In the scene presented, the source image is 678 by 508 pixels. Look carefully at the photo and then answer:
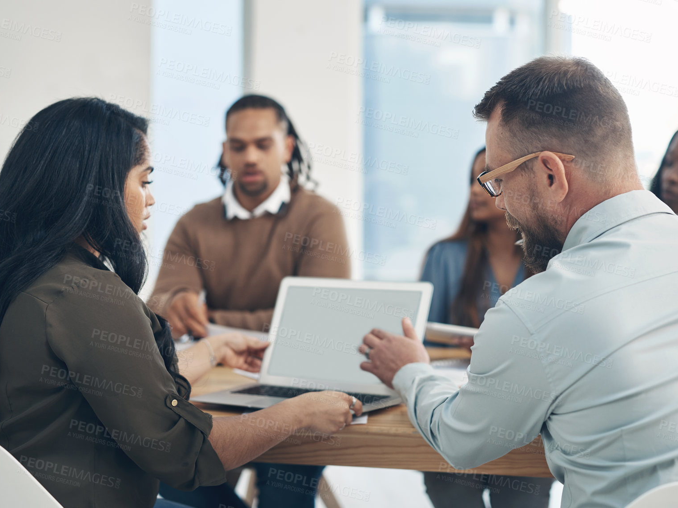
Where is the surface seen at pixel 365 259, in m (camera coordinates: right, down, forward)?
(0.18, 0.04, 3.87)

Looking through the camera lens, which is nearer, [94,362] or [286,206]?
[94,362]

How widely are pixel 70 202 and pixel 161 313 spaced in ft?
3.56

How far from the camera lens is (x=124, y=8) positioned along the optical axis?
10.9ft

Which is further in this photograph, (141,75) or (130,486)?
(141,75)

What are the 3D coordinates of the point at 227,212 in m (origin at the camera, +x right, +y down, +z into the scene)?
(-0.45, -0.17, 2.25)

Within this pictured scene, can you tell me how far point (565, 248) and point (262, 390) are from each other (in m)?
0.71

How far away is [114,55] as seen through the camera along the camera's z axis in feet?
10.8

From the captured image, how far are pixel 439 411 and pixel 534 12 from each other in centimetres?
373

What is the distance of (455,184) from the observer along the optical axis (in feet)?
12.5

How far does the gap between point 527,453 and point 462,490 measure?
1.61 feet

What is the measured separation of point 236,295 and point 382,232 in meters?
1.86

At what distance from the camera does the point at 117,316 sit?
820 millimetres

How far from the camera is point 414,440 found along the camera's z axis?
1.01 meters

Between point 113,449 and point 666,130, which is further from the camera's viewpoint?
point 666,130

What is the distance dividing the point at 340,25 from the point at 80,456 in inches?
127

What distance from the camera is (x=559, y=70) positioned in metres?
0.89

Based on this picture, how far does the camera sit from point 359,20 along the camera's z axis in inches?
140

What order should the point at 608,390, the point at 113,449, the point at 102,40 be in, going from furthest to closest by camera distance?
the point at 102,40 → the point at 113,449 → the point at 608,390

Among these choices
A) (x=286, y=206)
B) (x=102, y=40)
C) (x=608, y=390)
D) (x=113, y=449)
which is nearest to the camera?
(x=608, y=390)

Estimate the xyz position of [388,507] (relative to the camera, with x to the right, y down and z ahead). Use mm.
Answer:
(211, 1076, 2347)

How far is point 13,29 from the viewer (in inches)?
116

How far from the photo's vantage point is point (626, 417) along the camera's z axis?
0.72 m
